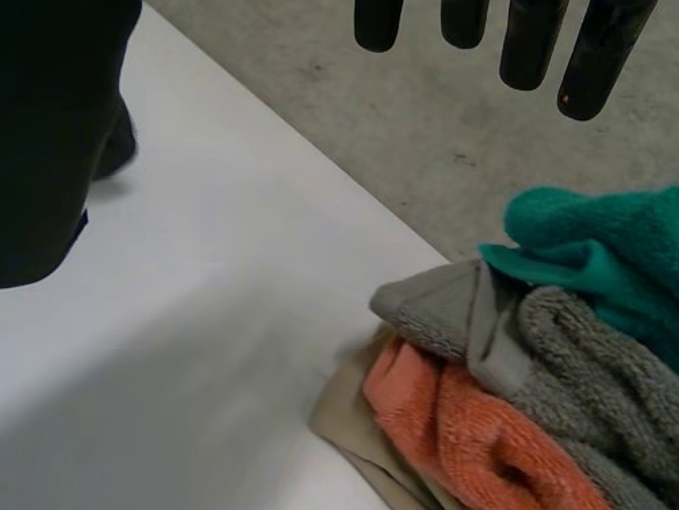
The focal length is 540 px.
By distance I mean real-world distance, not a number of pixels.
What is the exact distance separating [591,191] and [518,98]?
13.9 cm

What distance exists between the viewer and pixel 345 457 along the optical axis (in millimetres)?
272

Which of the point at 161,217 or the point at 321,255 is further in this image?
the point at 321,255

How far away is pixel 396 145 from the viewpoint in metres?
0.649

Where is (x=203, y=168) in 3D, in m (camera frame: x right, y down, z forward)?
(-0.105, -0.067, 0.416)

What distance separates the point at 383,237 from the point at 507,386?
0.357 m

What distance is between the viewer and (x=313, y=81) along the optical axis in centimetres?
64.9

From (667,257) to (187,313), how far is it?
224 millimetres

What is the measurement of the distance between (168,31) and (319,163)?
0.790 feet

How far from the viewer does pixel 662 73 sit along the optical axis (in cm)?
55.5

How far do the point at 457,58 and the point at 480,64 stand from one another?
2.7cm

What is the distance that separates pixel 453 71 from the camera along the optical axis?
60.6cm

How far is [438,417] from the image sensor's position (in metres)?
0.243

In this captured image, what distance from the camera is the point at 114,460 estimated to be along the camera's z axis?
19.6cm

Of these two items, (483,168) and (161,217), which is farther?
(483,168)

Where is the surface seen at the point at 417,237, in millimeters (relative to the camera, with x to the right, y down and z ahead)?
(98, -22, 666)

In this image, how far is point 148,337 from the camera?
249 millimetres

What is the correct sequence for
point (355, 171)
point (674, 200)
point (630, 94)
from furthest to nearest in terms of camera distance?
point (355, 171)
point (630, 94)
point (674, 200)

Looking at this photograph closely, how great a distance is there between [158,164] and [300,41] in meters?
0.337

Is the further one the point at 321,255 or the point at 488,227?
the point at 488,227

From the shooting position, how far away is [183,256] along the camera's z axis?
313mm

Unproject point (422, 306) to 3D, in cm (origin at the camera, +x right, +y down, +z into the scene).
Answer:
(4.3, 2.6, 27.5)

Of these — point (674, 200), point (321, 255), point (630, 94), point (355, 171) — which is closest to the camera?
point (674, 200)
